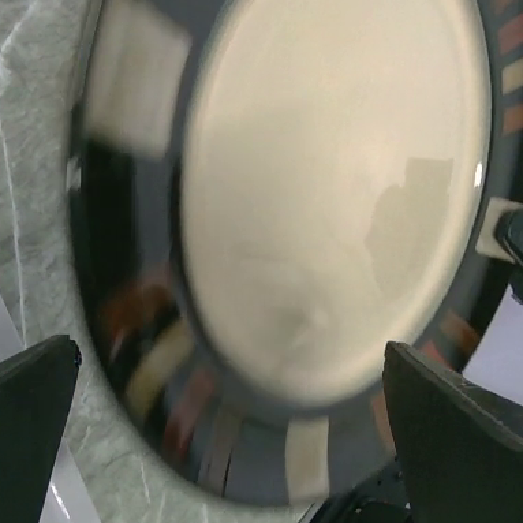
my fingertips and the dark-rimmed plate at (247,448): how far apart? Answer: Close to 3.0 centimetres.
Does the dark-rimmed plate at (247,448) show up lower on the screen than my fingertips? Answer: Yes.
